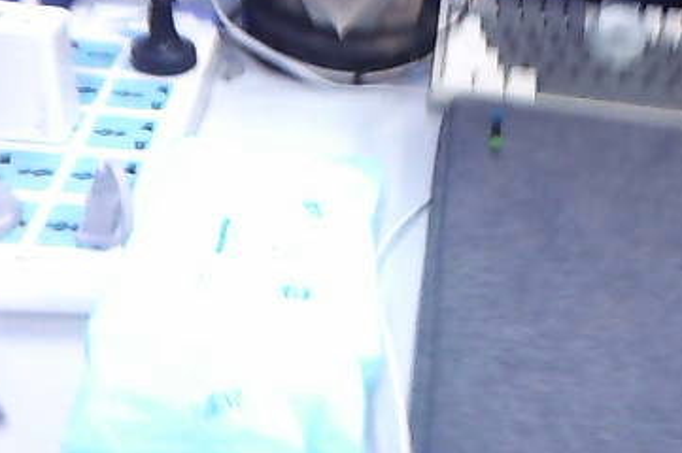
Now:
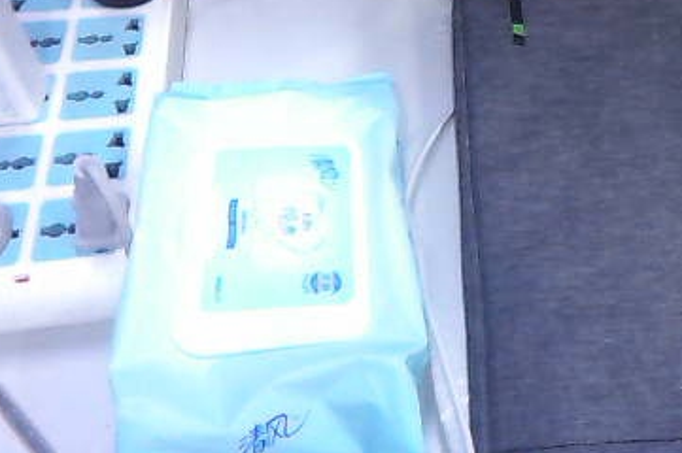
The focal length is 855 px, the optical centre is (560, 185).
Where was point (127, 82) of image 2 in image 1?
[148, 128]
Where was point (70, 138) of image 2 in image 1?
[90, 161]
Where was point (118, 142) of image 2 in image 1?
[130, 170]
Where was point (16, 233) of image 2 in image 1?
[23, 222]
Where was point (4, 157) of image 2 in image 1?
[27, 166]
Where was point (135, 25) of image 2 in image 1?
[164, 89]
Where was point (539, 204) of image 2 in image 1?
[495, 275]
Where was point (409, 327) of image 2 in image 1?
[365, 338]
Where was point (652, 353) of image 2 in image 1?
[580, 406]
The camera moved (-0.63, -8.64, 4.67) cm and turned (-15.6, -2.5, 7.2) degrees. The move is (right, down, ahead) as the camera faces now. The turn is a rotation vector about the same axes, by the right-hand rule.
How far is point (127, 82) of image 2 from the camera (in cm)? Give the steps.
Same point in image 1: (148, 128)
Lens distortion: small
Without the rotation = (148, 128) rotated by (15.6, 2.5, -7.2) degrees = (156, -59)
Disparity in y = -59 - 82 = -141 px
Pixels from centre = -59 - 185 = -244 px
Depth = (focal length * move down - pixels from centre * move ahead) / disparity = (855 * (-8.64) - (-244) * 4.67) / (-141) = (-7387.2 - (-1139.48)) / (-141) = -6247.72 / (-141) = 44.3 cm
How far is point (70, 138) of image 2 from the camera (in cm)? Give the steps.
Same point in image 1: (90, 161)
Lens distortion: small
Without the rotation = (90, 161) rotated by (15.6, 2.5, -7.2) degrees = (108, -17)
Disparity in y = -17 - 138 = -155 px
Pixels from centre = -17 - 185 = -202 px
Depth = (focal length * move down - pixels from centre * move ahead) / disparity = (855 * (-8.64) - (-202) * 4.67) / (-155) = (-7387.2 - (-943.34)) / (-155) = -6443.86 / (-155) = 41.6 cm
